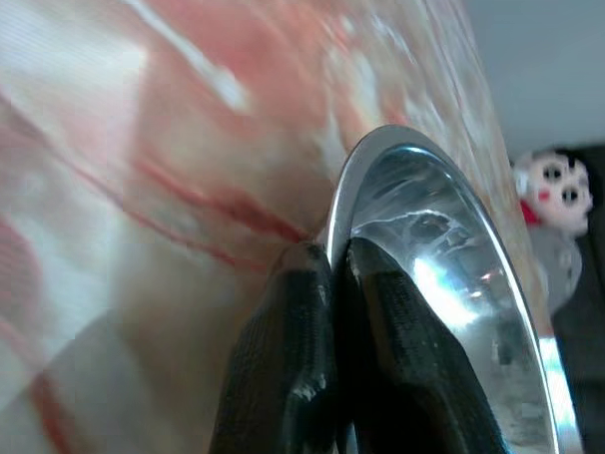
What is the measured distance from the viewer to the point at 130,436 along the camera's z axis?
90mm

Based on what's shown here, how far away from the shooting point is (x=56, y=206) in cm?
9.5

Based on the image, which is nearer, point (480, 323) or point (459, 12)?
point (480, 323)

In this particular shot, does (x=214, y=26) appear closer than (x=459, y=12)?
Yes

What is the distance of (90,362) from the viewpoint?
90 millimetres

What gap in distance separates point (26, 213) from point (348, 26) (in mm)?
225

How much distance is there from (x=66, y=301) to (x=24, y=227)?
18 mm

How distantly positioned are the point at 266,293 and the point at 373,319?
25 mm

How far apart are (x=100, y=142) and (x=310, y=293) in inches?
2.93

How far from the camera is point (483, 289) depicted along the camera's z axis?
207 millimetres

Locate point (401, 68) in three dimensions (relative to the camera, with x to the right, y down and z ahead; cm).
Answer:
(7.6, -12.1, 30.9)

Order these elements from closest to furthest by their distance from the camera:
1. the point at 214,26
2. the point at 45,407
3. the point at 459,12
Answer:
the point at 45,407 < the point at 214,26 < the point at 459,12

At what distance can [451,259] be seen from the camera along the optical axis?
201 millimetres

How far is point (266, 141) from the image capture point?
15.8cm

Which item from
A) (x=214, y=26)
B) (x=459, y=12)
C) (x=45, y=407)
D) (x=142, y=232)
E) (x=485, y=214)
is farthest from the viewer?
(x=459, y=12)

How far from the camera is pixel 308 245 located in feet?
0.31

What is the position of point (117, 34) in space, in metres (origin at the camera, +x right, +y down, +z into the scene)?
(-0.055, -0.058, 0.121)

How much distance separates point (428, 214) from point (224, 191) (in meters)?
0.10

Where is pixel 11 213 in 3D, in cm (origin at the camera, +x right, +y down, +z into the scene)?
(-6.3, -0.3, 8.7)

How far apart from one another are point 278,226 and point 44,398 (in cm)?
8.8

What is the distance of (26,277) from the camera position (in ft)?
0.28

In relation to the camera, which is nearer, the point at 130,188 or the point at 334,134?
the point at 130,188

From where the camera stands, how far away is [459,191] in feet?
0.60
